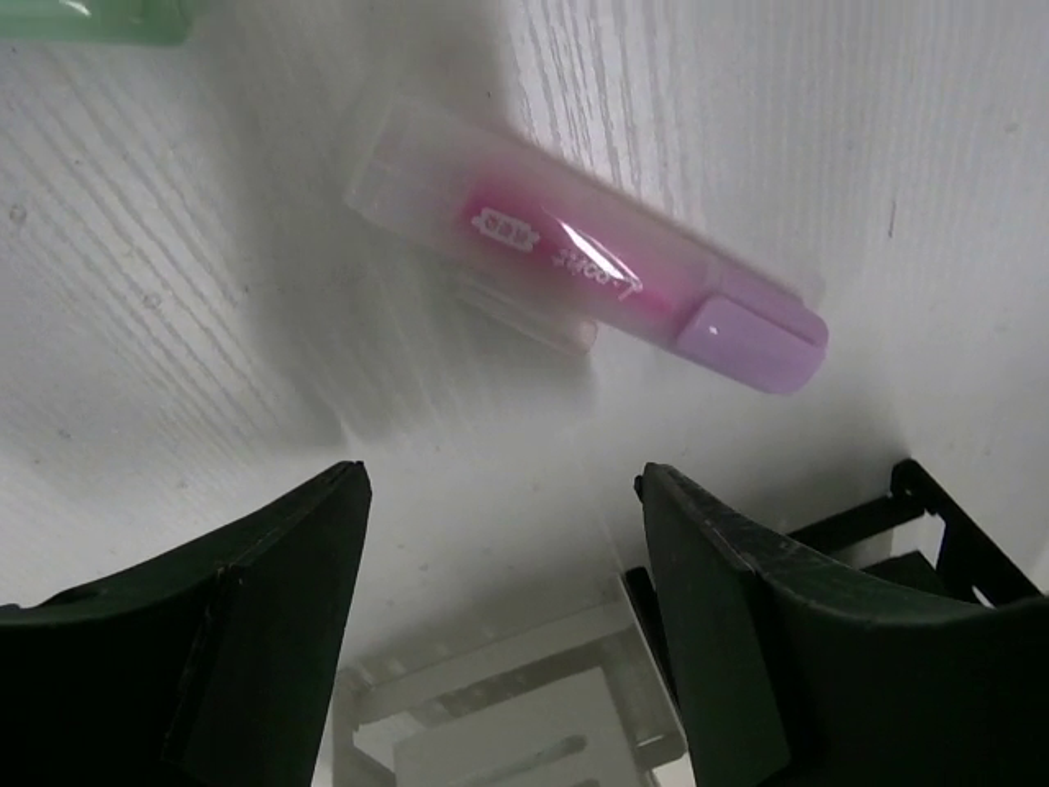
camera to the purple highlighter distance pls
No need to be exact. Say it as you would aloud. Answer: eleven centimetres
